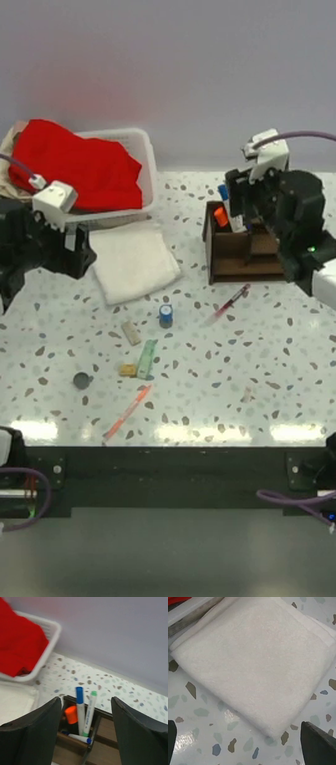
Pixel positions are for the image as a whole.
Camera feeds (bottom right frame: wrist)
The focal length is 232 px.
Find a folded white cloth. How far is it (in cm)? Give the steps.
Position in the image: (255, 668)
Edge pixels: (209, 611), (312, 693)
Size in pixels = sqrt((312 - 209)^2 + (693 - 611)^2) = 132 px
Actual size ≈ 18.3 cm
Distance from the camera = focal length * actual size / size in pixels = 232 * 18.3 / 132 = 32.2 cm
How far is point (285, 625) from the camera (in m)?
0.326
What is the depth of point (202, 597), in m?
0.245
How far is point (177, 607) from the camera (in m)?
0.241
